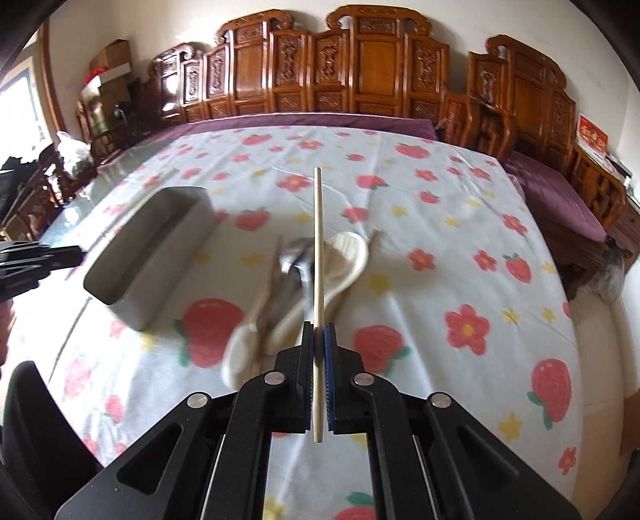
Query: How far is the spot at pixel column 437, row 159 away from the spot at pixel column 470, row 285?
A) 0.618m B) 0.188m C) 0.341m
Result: C)
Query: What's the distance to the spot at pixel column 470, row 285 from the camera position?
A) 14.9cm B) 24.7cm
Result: B)
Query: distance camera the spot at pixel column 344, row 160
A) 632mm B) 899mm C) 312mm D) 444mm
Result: D)
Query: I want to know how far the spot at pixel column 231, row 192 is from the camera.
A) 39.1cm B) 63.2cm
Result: A)
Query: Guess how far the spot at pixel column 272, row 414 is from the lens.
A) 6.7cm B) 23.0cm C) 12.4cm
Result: A)
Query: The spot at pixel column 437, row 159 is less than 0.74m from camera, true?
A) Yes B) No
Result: A)
